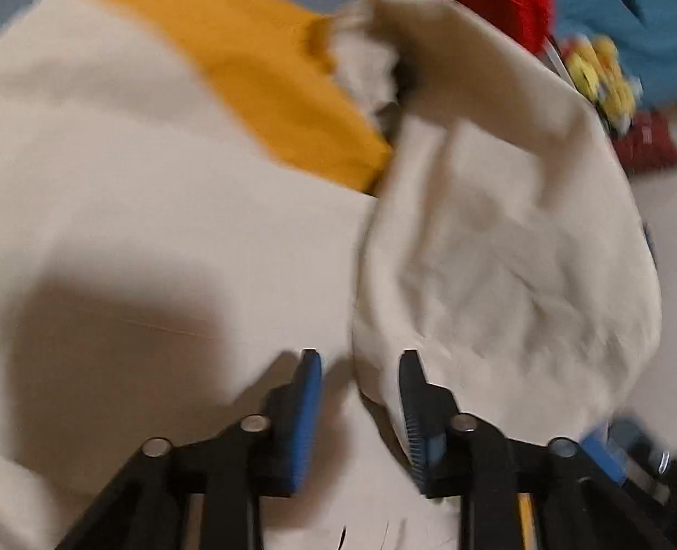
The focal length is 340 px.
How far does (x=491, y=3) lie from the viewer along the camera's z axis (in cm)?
30.7

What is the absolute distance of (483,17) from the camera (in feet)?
1.106

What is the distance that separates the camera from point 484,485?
5.9 cm

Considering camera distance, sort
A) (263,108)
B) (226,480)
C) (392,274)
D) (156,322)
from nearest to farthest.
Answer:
1. (226,480)
2. (156,322)
3. (263,108)
4. (392,274)

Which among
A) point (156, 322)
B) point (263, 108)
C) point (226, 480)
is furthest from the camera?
point (263, 108)

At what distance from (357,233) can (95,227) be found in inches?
5.91

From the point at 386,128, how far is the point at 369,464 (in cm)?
23.2

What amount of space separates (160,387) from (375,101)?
0.711ft

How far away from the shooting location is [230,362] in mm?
146

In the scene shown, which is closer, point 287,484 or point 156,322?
point 287,484

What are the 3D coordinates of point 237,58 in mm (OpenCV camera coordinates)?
(-54, -111, 142)

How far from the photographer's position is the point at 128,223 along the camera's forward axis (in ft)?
0.397

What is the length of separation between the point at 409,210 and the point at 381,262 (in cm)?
3.7

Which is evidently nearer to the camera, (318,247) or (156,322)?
(156,322)

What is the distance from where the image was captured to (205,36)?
133 mm

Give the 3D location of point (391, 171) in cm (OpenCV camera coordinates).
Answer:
(3.4, -6.8, 21.1)

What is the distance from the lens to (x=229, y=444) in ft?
0.256

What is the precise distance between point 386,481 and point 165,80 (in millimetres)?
262

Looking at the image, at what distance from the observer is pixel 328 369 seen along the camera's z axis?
0.180 meters

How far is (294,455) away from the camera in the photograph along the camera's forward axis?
0.257 ft

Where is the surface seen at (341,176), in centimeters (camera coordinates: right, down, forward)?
(0.1, -6.0, 19.8)

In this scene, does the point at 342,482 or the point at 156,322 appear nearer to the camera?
the point at 156,322
